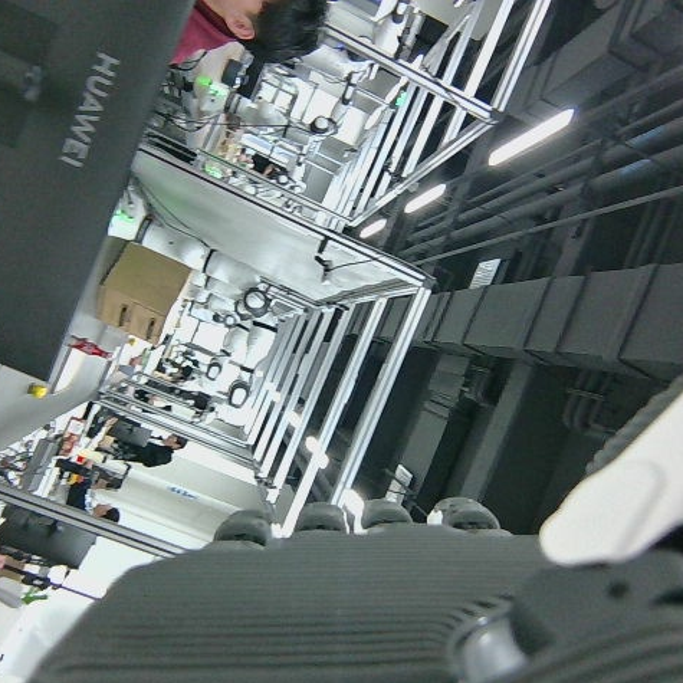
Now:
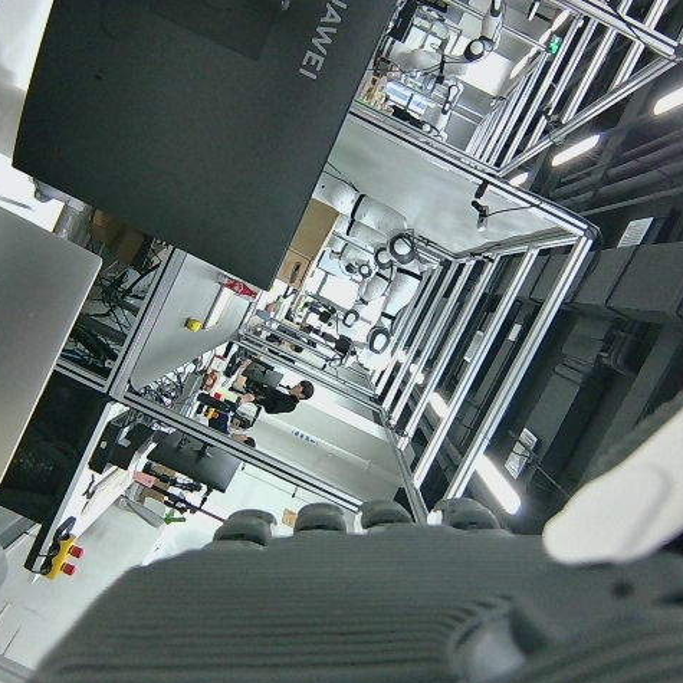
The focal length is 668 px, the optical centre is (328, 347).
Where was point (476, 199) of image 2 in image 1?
[318, 254]
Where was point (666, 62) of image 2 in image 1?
[484, 124]
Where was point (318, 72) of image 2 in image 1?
[83, 159]
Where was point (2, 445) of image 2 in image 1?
out of view
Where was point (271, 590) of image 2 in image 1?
on the gripper
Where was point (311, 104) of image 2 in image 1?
[78, 191]
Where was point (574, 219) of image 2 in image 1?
[412, 270]
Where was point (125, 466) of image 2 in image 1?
out of view
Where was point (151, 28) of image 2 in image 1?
out of view
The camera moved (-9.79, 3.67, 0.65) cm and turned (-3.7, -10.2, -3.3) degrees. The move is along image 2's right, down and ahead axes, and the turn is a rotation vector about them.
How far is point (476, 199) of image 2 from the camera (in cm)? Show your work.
Match in image 1: (318, 254)
Lens distortion: small
With the camera's turn undone = (318, 254) rotated by (3.7, 10.2, 3.3) degrees = (445, 211)
Shift in x = 445 − 476 = -31 px
Pixels from centre = 445 − 328 = 117 px
Depth = (focal length × move right − pixels from centre × move ahead) ÷ shift = (668 × (-9.79) − 117 × 0.65) ÷ (-31) = (-6539.72 − 76.05) ÷ (-31) = -6615.77 ÷ (-31) = 213.4 cm
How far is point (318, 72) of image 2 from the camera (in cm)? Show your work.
Match in image 1: (83, 159)
Lens distortion: small
With the camera's turn undone = (83, 159) rotated by (3.7, 10.2, 3.3) degrees = (219, 111)
Shift in x = 219 − 318 = -99 px
Pixels from centre = 219 − 328 = -109 px
Depth = (focal length × move right − pixels from centre × move ahead) ÷ shift = (668 × (-9.79) − (-109) × 0.65) ÷ (-99) = (-6539.72 − (-70.85)) ÷ (-99) = -6468.87 ÷ (-99) = 65.3 cm
